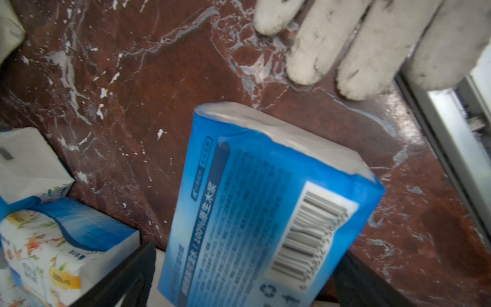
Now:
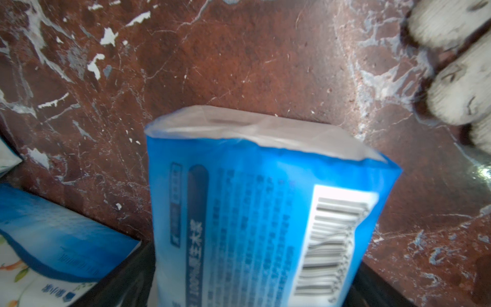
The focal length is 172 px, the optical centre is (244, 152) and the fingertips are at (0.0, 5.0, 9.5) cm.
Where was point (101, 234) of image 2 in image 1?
[112, 225]
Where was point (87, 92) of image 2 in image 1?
[98, 128]
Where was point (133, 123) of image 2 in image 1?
[122, 142]
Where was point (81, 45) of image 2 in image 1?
[93, 102]
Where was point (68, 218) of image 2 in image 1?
[96, 215]
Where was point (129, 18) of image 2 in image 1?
[110, 79]
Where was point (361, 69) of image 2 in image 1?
[239, 65]
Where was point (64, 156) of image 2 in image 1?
[93, 173]
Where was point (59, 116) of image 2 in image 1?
[88, 147]
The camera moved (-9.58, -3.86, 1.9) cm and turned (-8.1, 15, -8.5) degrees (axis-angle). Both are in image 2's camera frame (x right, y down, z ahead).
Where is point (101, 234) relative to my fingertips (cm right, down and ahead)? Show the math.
Same point in image 1: (112, 225)
Lens distortion: small
Corrected for the turn = (112, 225) rotated by (8.1, -15, 8.5) degrees = (19, 186)
Disparity in x = 19 - 101 = -82 px
Pixels from centre = 19 - 244 = -225 px
Depth = (focal length * move right - pixels from centre * move ahead) / disparity = (172 * (-9.58) - (-225) * 1.9) / (-82) = (-1647.76 - (-427.5)) / (-82) = -1220.26 / (-82) = 14.9 cm
Right of the camera ≈ -12.5 cm
Down from the camera ≈ 6.7 cm
From the fingertips = (right, down, depth) - fingertips = (-12.5, 6.7, 14.9) - (0.0, 5.0, 9.5) = (-12.5, 1.7, 5.4) cm
Between the fingers? no
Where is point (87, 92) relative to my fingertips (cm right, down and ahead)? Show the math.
Same point in image 1: (98, 128)
Lens distortion: small
Corrected for the turn = (98, 128) rotated by (8.1, -15, 8.5) degrees = (-6, 55)
Disparity in x = -6 - 87 = -93 px
Pixels from centre = -6 - 244 = -250 px
Depth = (focal length * move right - pixels from centre * move ahead) / disparity = (172 * (-9.58) - (-250) * 1.9) / (-93) = (-1647.76 - (-475)) / (-93) = -1172.76 / (-93) = 12.6 cm
Right of the camera ≈ -11.5 cm
Down from the camera ≈ -4.1 cm
From the fingertips = (right, down, depth) - fingertips = (-11.5, -4.1, 12.6) - (0.0, 5.0, 9.5) = (-11.5, -9.1, 3.1) cm
Between the fingers? no
